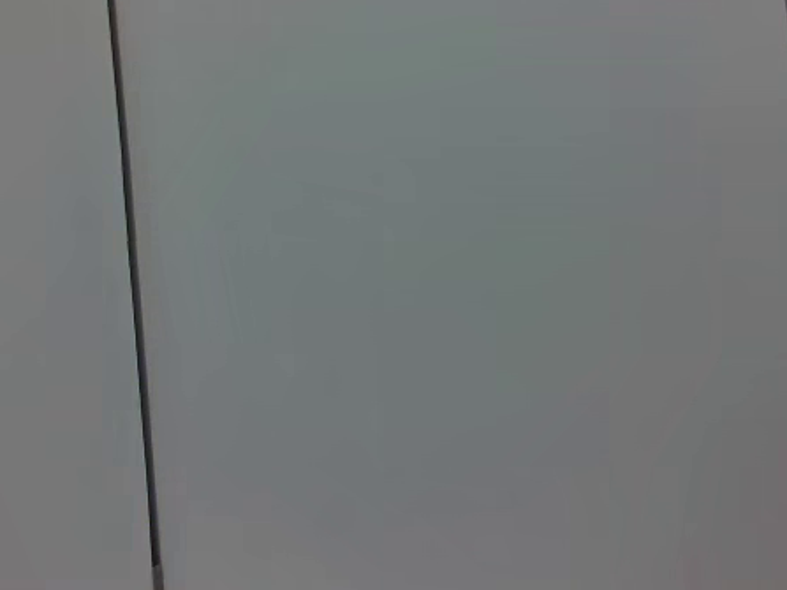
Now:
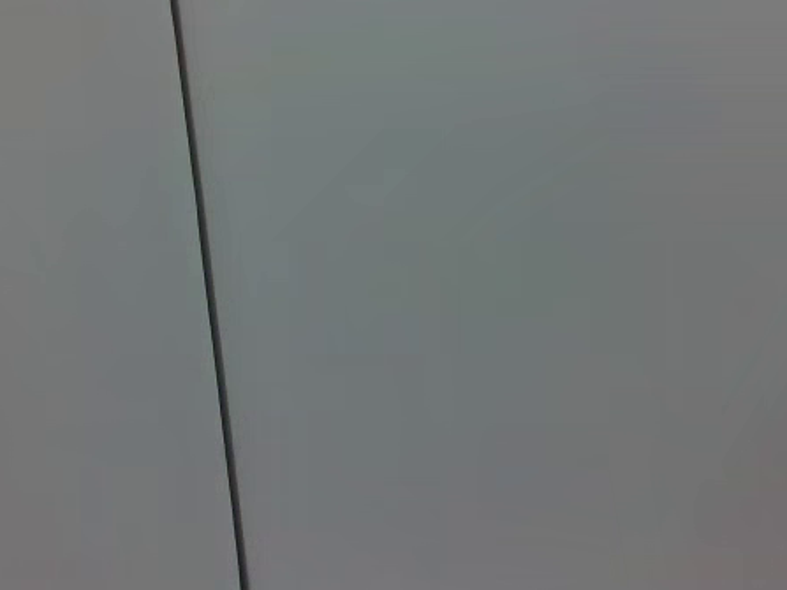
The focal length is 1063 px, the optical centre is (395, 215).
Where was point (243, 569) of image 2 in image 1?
[154, 517]
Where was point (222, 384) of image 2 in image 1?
[141, 339]
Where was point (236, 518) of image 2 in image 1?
[149, 468]
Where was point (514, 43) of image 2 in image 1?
[443, 22]
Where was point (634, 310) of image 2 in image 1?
[547, 284]
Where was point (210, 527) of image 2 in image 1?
[122, 475]
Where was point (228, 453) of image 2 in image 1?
[143, 405]
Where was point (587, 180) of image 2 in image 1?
[507, 158]
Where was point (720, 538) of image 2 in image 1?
[619, 502]
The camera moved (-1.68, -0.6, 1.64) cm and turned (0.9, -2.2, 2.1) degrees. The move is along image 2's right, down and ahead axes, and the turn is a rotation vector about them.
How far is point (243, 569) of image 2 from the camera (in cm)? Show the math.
Match in image 1: (154, 517)
Lens distortion: small
Corrected for the turn = (154, 517) rotated by (-0.9, 2.2, -2.1) degrees = (207, 541)
Disparity in x = 207 - 243 = -36 px
Pixels from centre = 207 - 395 = -188 px
Depth = (focal length * move right - pixels from centre * move ahead) / disparity = (1063 * (-1.68) - (-188) * 1.64) / (-36) = (-1785.84 - (-308.32)) / (-36) = -1477.52 / (-36) = 41.0 cm
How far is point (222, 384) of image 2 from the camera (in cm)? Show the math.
Match in image 1: (141, 339)
Lens distortion: small
Corrected for the turn = (141, 339) rotated by (-0.9, 2.2, -2.1) degrees = (188, 363)
Disparity in x = 188 - 222 = -34 px
Pixels from centre = 188 - 395 = -207 px
Depth = (focal length * move right - pixels from centre * move ahead) / disparity = (1063 * (-1.68) - (-207) * 1.64) / (-34) = (-1785.84 - (-339.48)) / (-34) = -1446.36 / (-34) = 42.5 cm
